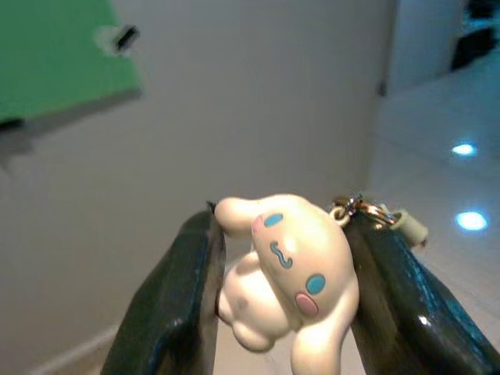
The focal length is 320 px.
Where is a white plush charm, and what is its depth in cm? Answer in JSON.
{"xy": [295, 281], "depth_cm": 7.1}
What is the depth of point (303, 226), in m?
0.077
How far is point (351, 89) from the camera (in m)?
0.849
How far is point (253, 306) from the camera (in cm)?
8.0
